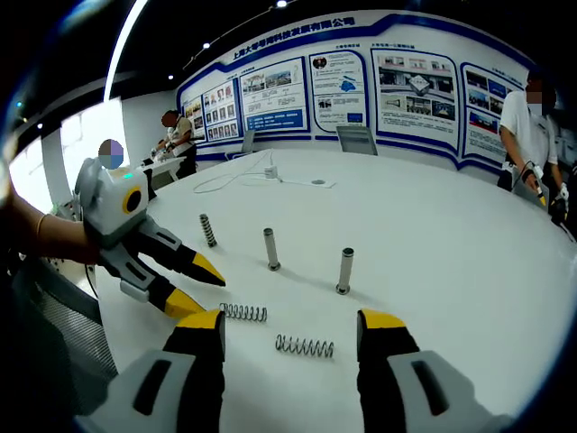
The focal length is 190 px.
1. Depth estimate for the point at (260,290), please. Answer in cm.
21.5
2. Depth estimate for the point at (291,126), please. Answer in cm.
234.3
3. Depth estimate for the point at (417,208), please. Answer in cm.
36.8
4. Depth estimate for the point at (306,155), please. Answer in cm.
96.1
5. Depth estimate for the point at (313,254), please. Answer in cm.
26.8
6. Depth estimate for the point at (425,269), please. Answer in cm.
21.1
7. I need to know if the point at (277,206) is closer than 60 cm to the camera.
yes
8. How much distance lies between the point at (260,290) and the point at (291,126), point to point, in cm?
254.1
